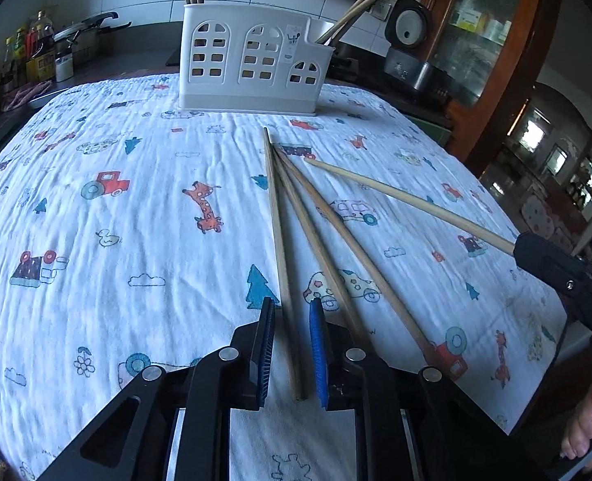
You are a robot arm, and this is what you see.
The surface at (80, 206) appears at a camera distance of 13.5 cm.
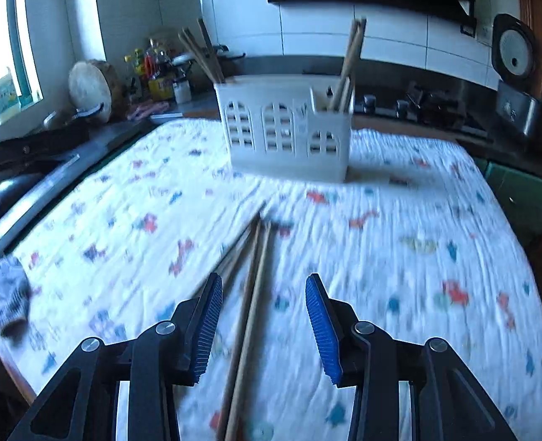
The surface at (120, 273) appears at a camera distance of 25.6 cm.
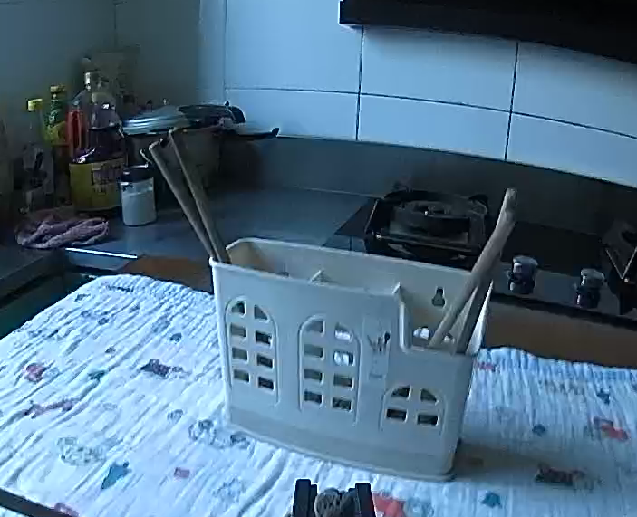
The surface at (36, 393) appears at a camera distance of 46.9 cm.
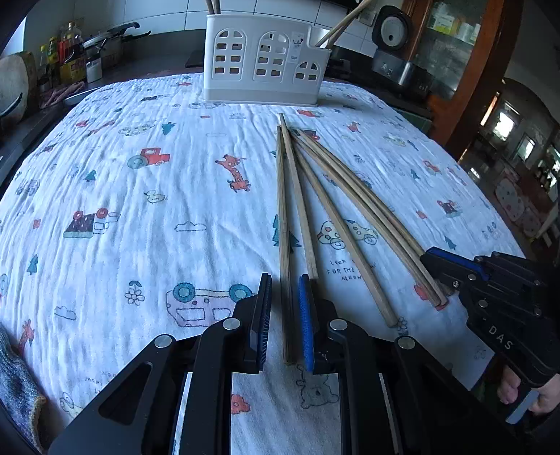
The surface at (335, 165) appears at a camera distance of 21.0 cm.
